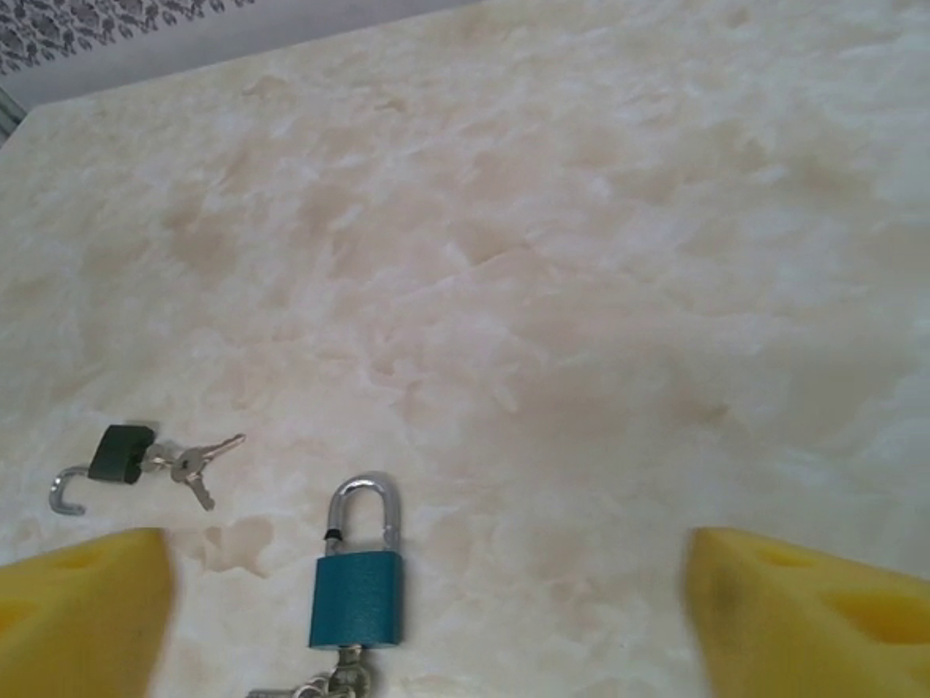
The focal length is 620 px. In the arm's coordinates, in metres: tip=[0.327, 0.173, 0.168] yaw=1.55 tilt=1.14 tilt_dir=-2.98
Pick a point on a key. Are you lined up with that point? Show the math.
Key: at (188, 469)
Where the gripper would land if lowered vertically: (597, 688)
Error right in the picture ≈ -0.194 m
Error up in the picture ≈ 0.110 m
Picture right, in the arm's axes = (cos(yaw), sin(yaw)) = (cos(1.55), sin(1.55)) = (0.021, 1.000)
Picture up, in the arm's axes = (-sin(yaw), cos(yaw)) = (-1.000, 0.021)
Move = error right * picture right + error up * picture up = -0.194 * (0.021, 1.000) + 0.110 * (-1.000, 0.021) = (-0.114, -0.192) m
New position = tip + move = (0.327, 0.173) + (-0.114, -0.192) = (0.213, -0.019) m
Distance to move = sqrt((-0.114)^2 + (-0.192)^2) = 0.223 m
Lined up (within 0.02 m)? 0.223 >= 0.02, so no
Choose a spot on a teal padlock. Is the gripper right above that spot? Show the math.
Teal padlock: at (359, 586)
Where the gripper would land if lowered vertically: (597, 688)
Error right in the picture ≈ -0.085 m
Error up in the picture ≈ 0.038 m
Picture right, in the arm's axes = (cos(yaw), sin(yaw)) = (cos(1.55), sin(1.55)) = (0.021, 1.000)
Picture up, in the arm's axes = (-sin(yaw), cos(yaw)) = (-1.000, 0.021)
Move = error right * picture right + error up * picture up = -0.085 * (0.021, 1.000) + 0.038 * (-1.000, 0.021) = (-0.040, -0.084) m
New position = tip + move = (0.327, 0.173) + (-0.040, -0.084) = (0.287, 0.089) m
Distance to move = sqrt((-0.040)^2 + (-0.084)^2) = 0.093 m
Lined up (within 0.02 m)? 0.093 >= 0.02, so no
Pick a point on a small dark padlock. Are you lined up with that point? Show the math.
Small dark padlock: at (117, 460)
Where the gripper would land if lowered vertically: (597, 688)
Error right in the picture ≈ -0.234 m
Error up in the picture ≈ 0.117 m
Picture right, in the arm's axes = (cos(yaw), sin(yaw)) = (cos(1.55), sin(1.55)) = (0.021, 1.000)
Picture up, in the arm's axes = (-sin(yaw), cos(yaw)) = (-1.000, 0.021)
Move = error right * picture right + error up * picture up = -0.234 * (0.021, 1.000) + 0.117 * (-1.000, 0.021) = (-0.122, -0.232) m
New position = tip + move = (0.327, 0.173) + (-0.122, -0.232) = (0.205, -0.059) m
Distance to move = sqrt((-0.122)^2 + (-0.232)^2) = 0.262 m
Lined up (within 0.02 m)? 0.262 >= 0.02, so no
